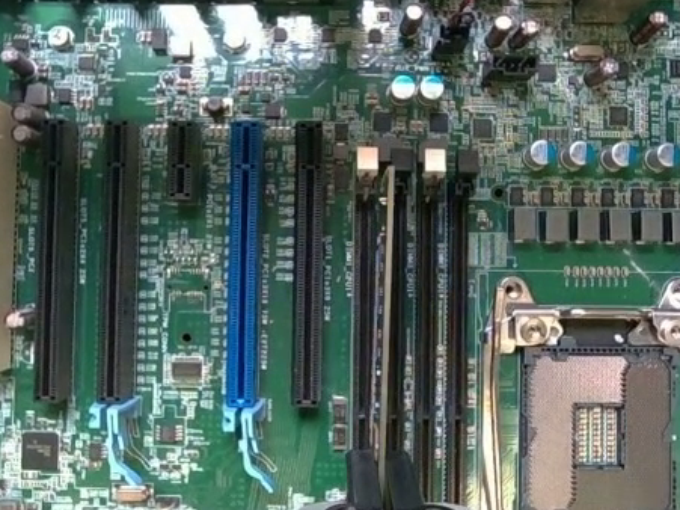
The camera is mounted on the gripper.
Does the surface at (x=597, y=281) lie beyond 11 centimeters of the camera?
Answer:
Yes
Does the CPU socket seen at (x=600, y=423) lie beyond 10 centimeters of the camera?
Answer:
Yes
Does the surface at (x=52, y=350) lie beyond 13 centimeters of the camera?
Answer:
Yes
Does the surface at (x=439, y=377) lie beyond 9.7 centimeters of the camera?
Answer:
Yes
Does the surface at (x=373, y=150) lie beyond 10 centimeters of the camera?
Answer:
Yes
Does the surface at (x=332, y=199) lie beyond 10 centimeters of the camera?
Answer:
Yes
